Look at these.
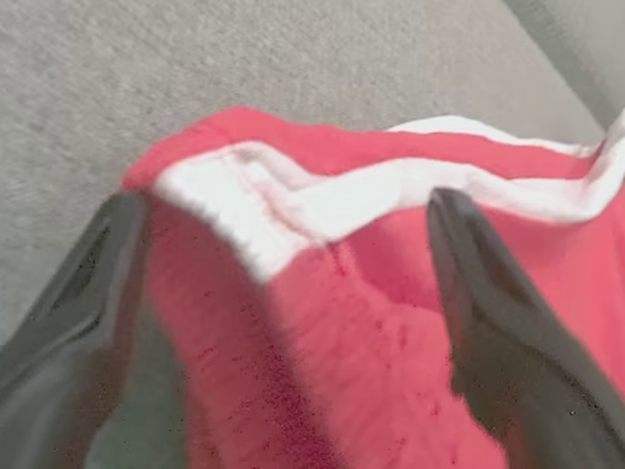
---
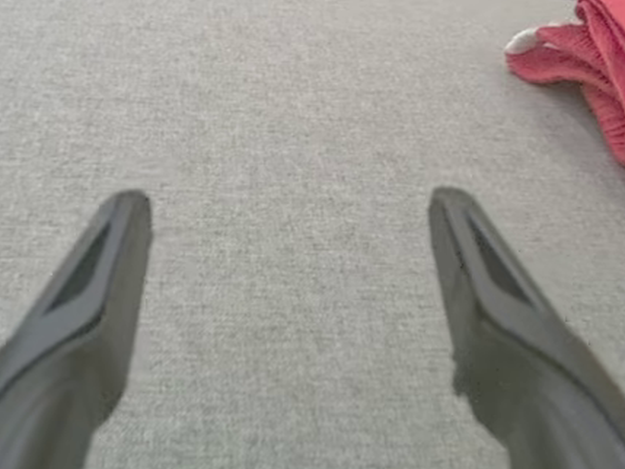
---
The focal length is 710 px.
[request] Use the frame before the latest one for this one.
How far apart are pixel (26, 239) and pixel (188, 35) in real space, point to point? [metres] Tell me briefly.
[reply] Straight line: 0.063 meters.
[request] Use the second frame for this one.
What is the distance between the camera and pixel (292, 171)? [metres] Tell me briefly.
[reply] The depth is 0.241 meters.
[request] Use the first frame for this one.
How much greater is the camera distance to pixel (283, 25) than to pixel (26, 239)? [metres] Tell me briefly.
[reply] 0.066 meters.
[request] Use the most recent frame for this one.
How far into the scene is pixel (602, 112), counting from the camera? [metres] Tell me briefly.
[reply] 0.291 meters, roughly.
